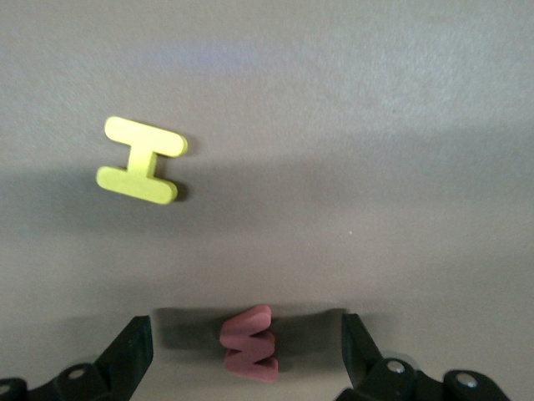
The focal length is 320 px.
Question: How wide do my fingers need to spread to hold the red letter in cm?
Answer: Maybe 2.2 centimeters.

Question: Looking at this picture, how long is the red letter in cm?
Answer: It's 3.2 centimeters long.

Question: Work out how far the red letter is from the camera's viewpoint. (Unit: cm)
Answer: About 14.4 centimeters.

